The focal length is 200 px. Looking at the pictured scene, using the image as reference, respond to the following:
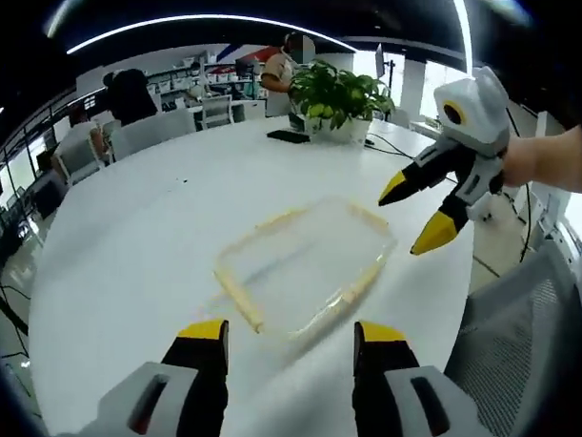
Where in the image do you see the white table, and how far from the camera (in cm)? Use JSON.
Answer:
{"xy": [143, 232], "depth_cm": 28.5}

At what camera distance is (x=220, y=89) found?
417.0cm

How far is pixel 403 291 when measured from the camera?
21.5 cm

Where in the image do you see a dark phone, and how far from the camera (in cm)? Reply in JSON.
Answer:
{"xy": [288, 135], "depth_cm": 74.6}

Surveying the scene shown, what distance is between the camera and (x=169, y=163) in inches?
21.57

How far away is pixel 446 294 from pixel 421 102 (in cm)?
481.2

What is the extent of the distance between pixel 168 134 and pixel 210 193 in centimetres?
78.9

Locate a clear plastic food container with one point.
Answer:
(305, 265)

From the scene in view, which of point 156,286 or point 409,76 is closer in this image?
point 156,286

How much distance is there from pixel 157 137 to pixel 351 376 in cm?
116.4

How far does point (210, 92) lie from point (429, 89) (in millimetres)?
5124

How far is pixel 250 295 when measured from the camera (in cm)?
21.2

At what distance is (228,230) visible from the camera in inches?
11.75

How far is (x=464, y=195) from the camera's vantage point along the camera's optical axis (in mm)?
135

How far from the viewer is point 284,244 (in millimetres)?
280

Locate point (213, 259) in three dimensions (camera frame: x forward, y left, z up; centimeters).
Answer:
(25.1, 10.3, -5.3)

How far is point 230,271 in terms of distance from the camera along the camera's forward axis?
237mm

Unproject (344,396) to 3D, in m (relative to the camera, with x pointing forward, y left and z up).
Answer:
(0.122, -0.047, -0.156)

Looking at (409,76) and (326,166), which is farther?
(409,76)

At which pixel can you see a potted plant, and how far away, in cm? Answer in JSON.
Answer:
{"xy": [341, 90], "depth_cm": 57.5}

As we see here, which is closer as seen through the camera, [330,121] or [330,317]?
[330,317]

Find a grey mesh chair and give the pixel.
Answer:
(510,345)
